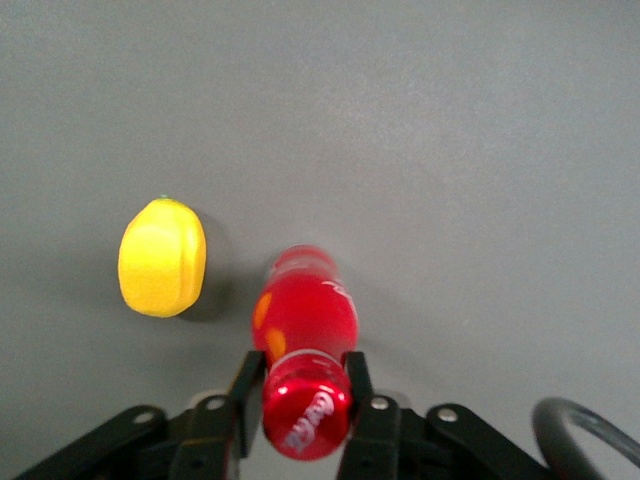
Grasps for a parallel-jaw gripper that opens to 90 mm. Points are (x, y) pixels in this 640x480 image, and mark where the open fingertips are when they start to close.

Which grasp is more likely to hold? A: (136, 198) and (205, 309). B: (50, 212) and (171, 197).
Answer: A

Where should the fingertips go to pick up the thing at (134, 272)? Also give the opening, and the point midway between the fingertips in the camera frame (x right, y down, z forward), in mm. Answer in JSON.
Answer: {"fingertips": [[107, 249], [234, 262]], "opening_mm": 84, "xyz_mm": [-103, 10, 259]}

